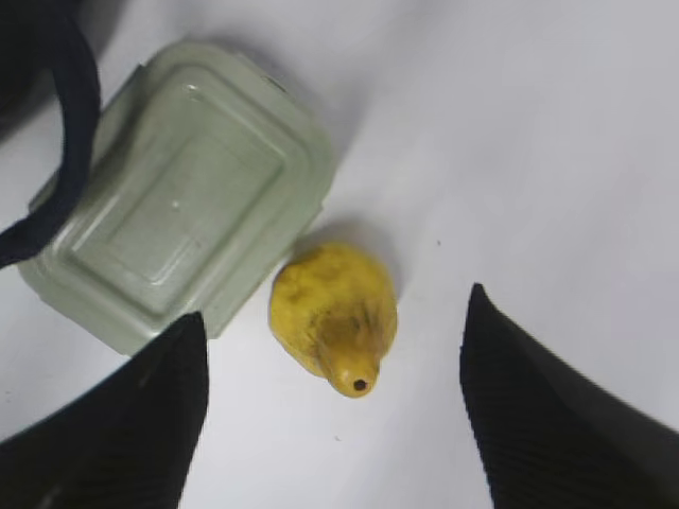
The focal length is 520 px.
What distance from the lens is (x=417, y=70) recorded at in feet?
0.988

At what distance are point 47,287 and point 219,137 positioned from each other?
0.104m

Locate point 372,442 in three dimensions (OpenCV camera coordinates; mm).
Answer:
(19, 128, 323)

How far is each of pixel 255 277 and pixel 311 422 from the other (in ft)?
0.390

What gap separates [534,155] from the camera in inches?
12.26

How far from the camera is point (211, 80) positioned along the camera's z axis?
23.3 cm

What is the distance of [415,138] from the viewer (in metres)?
0.305

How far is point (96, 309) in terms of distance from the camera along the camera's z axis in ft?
0.787

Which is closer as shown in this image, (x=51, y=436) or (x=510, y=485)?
(x=51, y=436)

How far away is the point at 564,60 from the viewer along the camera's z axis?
0.307 m

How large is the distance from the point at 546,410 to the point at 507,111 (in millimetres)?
256

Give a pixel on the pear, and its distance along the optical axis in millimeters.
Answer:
(336, 315), 245 millimeters

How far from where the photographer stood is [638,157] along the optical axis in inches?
12.46

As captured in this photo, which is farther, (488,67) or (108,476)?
(488,67)

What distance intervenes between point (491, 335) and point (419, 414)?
9.42 inches

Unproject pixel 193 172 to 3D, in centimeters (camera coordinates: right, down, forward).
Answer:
(-6.8, -2.9, 23.7)

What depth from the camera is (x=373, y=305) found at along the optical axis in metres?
0.254
